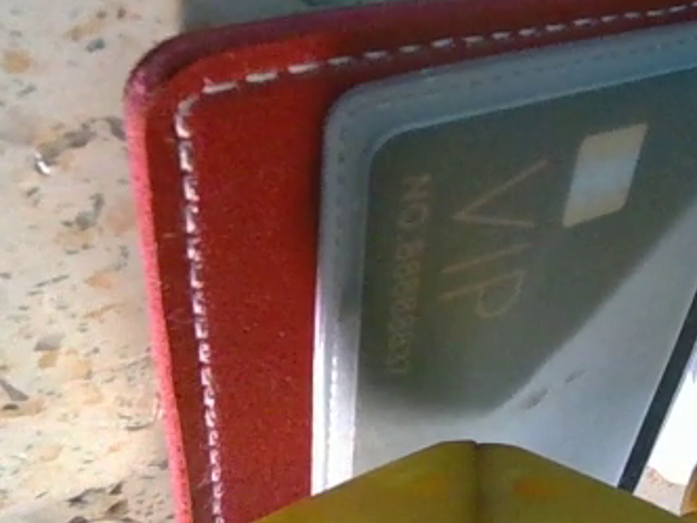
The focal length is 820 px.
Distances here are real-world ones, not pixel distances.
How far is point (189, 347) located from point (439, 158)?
0.026m

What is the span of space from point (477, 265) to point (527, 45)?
0.071 feet

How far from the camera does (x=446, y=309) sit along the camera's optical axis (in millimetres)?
79

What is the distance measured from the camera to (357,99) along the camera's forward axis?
6.1 cm

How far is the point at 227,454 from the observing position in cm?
8.2

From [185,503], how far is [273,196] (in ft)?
0.127

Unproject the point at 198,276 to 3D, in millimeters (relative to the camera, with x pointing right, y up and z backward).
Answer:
(-11, -1, -66)

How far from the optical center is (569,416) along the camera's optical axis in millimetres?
105

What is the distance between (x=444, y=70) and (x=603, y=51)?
16 mm

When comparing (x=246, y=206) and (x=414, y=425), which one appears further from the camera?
(x=414, y=425)

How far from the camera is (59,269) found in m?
0.069

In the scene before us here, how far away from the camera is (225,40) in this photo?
0.192 ft

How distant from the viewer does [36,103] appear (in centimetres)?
5.9

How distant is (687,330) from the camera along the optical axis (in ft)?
0.359

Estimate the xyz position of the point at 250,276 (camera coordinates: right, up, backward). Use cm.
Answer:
(-0.8, -0.1, -6.8)

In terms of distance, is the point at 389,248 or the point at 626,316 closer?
the point at 389,248

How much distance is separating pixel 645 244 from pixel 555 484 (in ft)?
0.094

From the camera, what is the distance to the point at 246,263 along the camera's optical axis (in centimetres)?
6.7

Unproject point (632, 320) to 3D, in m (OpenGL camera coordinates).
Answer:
(0.035, -0.007, -0.098)
